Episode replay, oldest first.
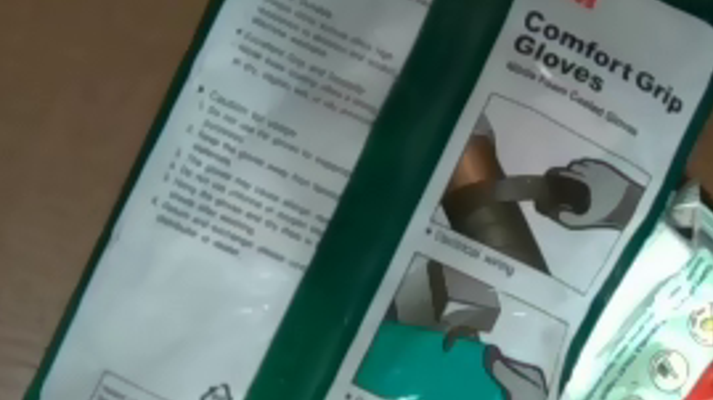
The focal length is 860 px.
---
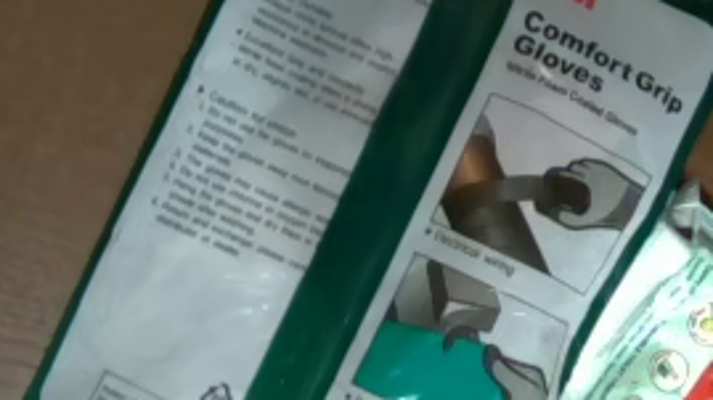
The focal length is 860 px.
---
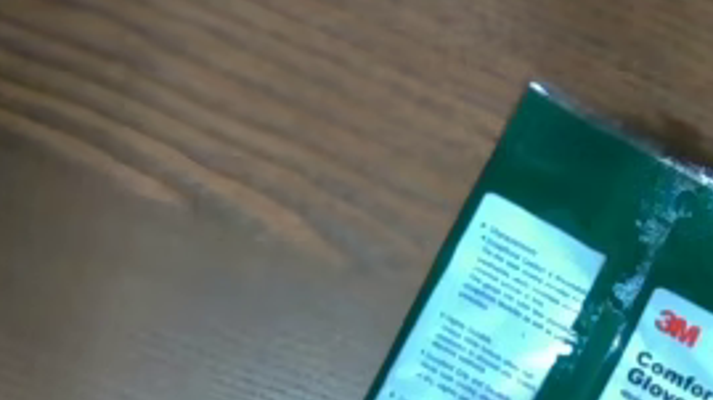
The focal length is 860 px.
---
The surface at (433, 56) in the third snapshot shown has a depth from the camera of 32.4 centimetres.
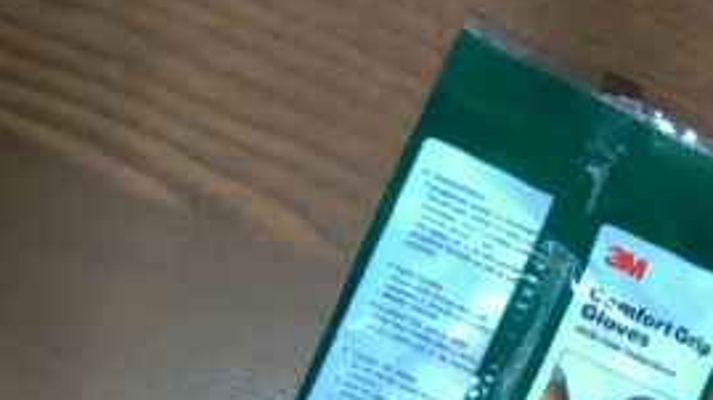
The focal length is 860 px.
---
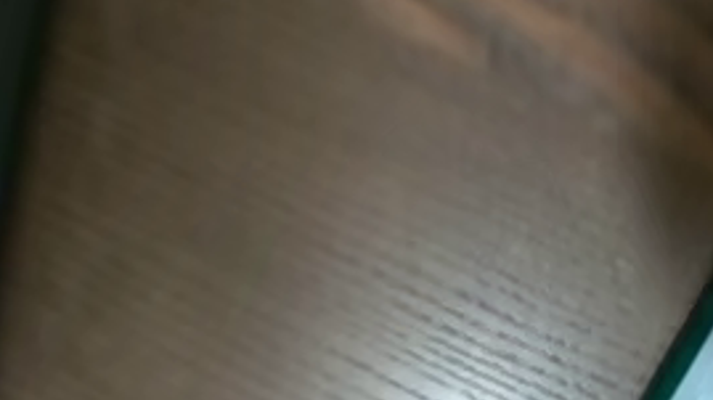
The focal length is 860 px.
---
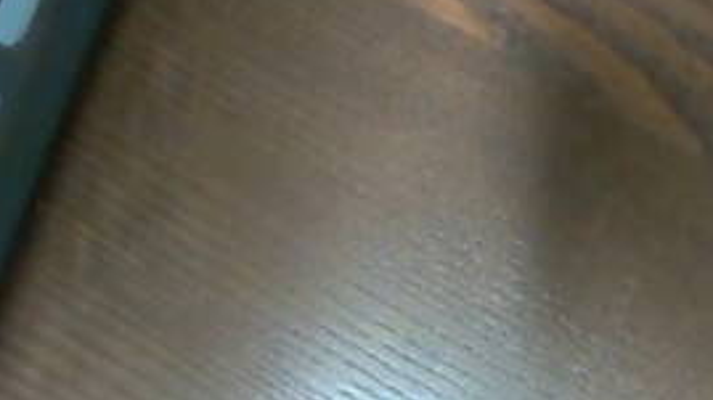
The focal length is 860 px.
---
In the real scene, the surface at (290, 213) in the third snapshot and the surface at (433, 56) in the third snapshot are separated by 7.7 centimetres, point to point.
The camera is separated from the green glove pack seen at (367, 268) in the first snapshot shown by 23.3 centimetres.
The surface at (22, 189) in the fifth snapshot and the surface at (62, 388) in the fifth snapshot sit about 4.8 centimetres from each other.
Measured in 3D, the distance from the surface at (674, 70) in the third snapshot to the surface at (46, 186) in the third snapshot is 23.2 centimetres.
